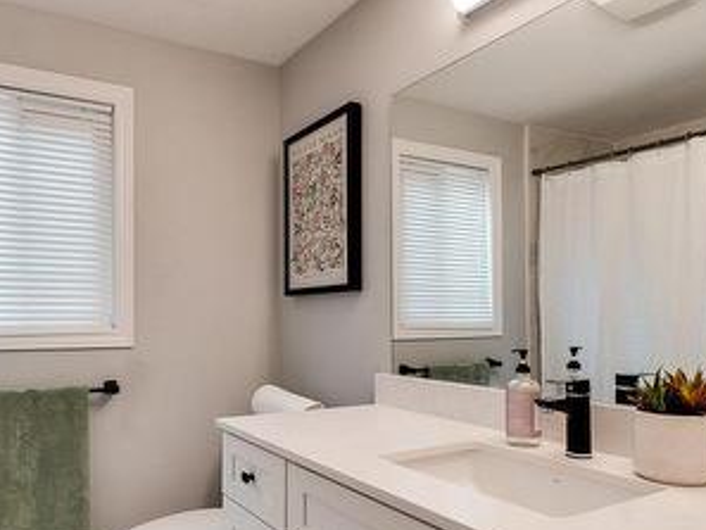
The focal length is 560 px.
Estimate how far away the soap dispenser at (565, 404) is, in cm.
114.5
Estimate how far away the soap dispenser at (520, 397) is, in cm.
126.1
